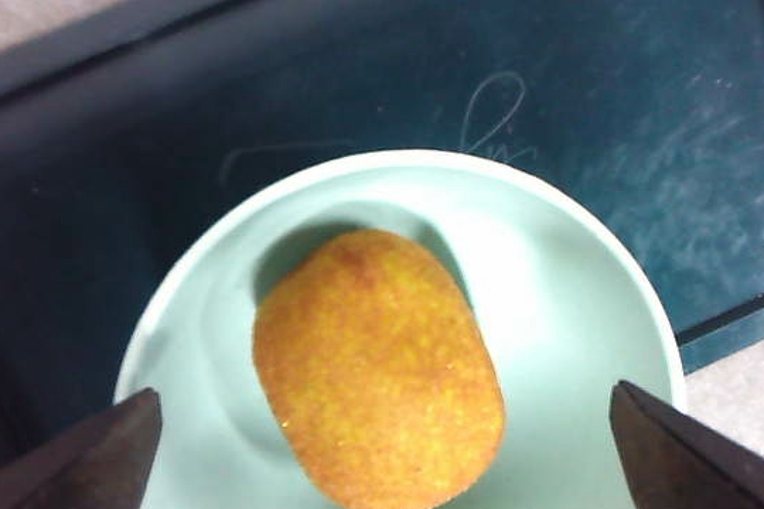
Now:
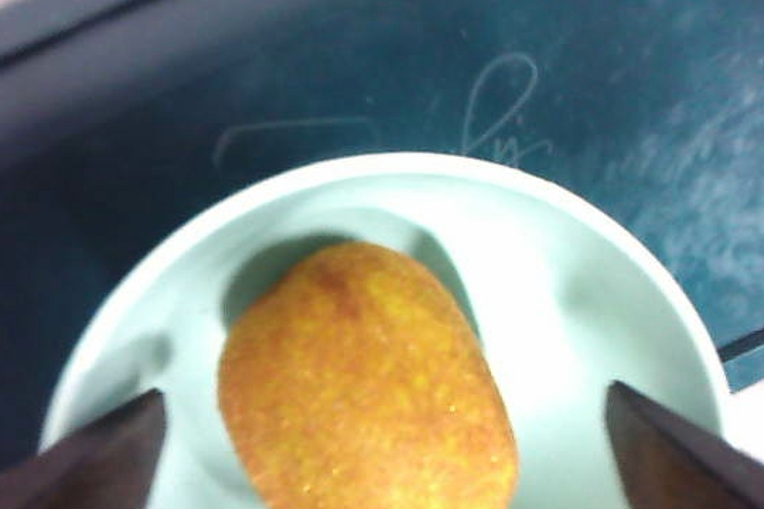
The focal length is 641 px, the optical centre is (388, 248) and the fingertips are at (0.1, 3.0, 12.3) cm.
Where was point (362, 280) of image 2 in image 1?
[377, 258]
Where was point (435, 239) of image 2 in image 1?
[436, 230]
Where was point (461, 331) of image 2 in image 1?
[459, 302]
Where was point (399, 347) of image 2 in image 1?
[408, 312]
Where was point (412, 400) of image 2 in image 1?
[418, 356]
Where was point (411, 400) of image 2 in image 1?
[416, 357]
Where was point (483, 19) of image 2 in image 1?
[479, 42]
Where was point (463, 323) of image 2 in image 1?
[460, 296]
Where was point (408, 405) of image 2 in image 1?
[414, 360]
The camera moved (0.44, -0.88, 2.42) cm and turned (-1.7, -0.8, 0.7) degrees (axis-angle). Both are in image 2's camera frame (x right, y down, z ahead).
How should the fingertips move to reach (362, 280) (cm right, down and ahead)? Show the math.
In image 1: (377, 258)
Lens distortion: small
With the camera's turn undone = (377, 258) rotated by (1.7, 0.8, -0.7) degrees = (386, 239)
Shift in y = 239 − 280 = -41 px
Pixels from centre = 239 − 248 = -9 px
Depth = (focal length × move down − pixels from centre × move ahead) ÷ shift = (641 × (-0.88) − (-9) × 2.42) ÷ (-41) = (-564.08 − (-21.78)) ÷ (-41) = -542.3 ÷ (-41) = 13.2 cm
Right of the camera = (x − centre x) × depth ÷ focal length = (362 − 388) × 13.2 ÷ 641 = -0.5 cm
Down from the camera = (y − centre y) × depth ÷ focal length = (280 − 248) × 13.2 ÷ 641 = 0.7 cm
Offset = (right, down, depth) − fingertips = (-0.5, 0.7, 13.2) − (0.1, 3.0, 12.3) = (-0.6, -2.3, 0.9) cm
Between the fingers? no
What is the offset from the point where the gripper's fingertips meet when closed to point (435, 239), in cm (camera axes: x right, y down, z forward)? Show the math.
In image 1: (436, 230)
Lens distortion: small
With the camera's turn undone = (436, 230) rotated by (1.7, 0.8, -0.7) degrees = (445, 210)
Shift in y = 210 − 239 = -29 px
Pixels from centre = 210 − 248 = -38 px
Depth = (focal length × move down − pixels from centre × move ahead) ÷ shift = (641 × (-0.88) − (-38) × 2.42) ÷ (-29) = (-564.08 − (-91.96)) ÷ (-29) = -472.12 ÷ (-29) = 16.3 cm
Right of the camera = (x − centre x) × depth ÷ focal length = (435 − 388) × 16.3 ÷ 641 = 1.2 cm
Down from the camera = (y − centre y) × depth ÷ focal length = (239 − 248) × 16.3 ÷ 641 = -0.2 cm
Offset = (right, down, depth) − fingertips = (1.2, -0.2, 16.3) − (0.1, 3.0, 12.3) = (1.1, -3.2, 4.0) cm
Between the fingers? no
